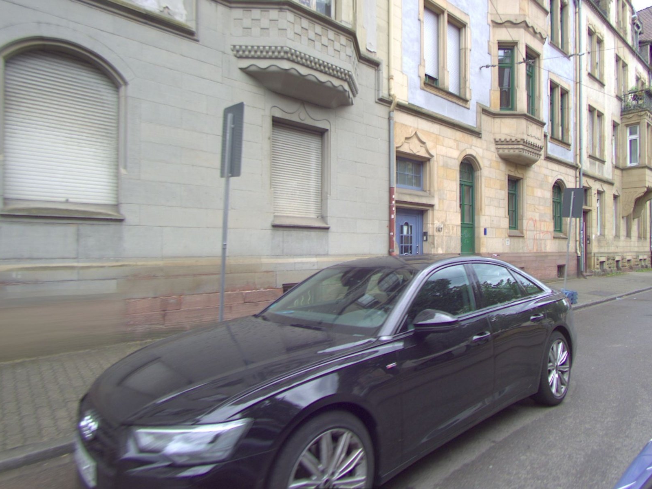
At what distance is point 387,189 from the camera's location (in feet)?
30.6

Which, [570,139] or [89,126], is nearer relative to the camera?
[89,126]

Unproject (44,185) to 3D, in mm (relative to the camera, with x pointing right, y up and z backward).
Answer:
(-3709, 752, -5459)

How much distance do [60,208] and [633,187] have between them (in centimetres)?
2465

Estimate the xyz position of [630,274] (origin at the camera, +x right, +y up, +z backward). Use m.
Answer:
(14.60, -1.39, -18.91)

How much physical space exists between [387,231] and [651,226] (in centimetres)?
2357

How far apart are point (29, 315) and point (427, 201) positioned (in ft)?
27.3

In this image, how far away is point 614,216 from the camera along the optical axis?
19.6 m

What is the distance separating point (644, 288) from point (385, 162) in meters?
11.3

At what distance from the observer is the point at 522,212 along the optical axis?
13.8m

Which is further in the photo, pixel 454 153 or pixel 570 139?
pixel 570 139

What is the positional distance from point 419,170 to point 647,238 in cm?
2111

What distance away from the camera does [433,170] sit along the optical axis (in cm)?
1045

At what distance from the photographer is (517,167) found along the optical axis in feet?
43.9

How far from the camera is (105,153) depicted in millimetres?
5893

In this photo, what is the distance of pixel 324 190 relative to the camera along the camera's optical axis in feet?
27.2

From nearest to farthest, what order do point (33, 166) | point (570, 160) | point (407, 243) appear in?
point (33, 166) < point (407, 243) < point (570, 160)

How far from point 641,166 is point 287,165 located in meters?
21.0

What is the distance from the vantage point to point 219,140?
6.78 metres

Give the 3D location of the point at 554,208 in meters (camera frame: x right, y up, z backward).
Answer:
(9.35, 1.44, -16.22)

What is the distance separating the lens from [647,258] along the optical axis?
77.5 feet

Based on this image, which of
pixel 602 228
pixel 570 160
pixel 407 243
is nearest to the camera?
pixel 407 243
